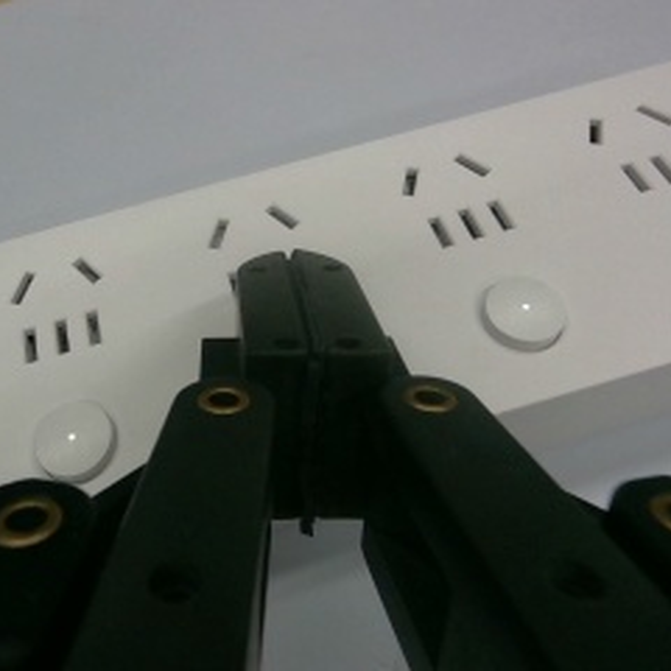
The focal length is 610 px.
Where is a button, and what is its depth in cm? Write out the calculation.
Position in the image: (524, 314)
Edge pixels: (485, 294), (560, 332)
Span in pixels = sqrt((560 - 485)**2 + (332 - 294)**2) = 84 px
True span ~ 1.4 cm
Distance = focal length * true span / span in pixels = 610 * 1.4 / 84 = 10.2 cm
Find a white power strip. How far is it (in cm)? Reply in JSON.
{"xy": [585, 233], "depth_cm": 11.8}
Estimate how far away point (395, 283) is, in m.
0.117
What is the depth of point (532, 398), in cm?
10.3
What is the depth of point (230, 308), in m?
0.116
